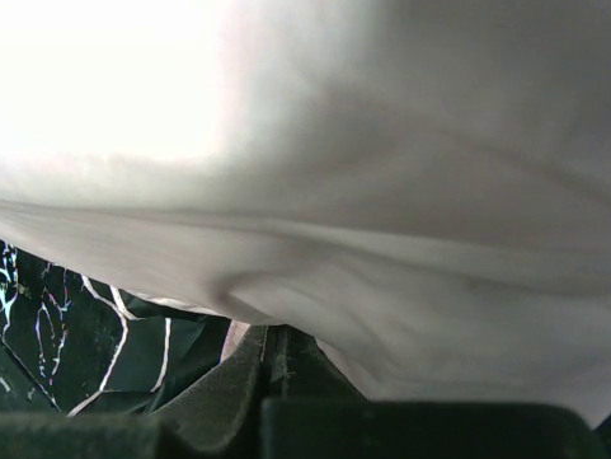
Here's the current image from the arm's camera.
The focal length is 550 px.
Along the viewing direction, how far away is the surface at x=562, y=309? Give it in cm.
11.0 cm.
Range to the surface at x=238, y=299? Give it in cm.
14.9 cm.
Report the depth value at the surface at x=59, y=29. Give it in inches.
6.8 in.
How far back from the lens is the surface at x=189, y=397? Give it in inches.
3.4 in.
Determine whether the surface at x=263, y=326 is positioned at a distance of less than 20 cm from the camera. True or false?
True.
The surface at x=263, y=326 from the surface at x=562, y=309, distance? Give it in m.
0.065 m.
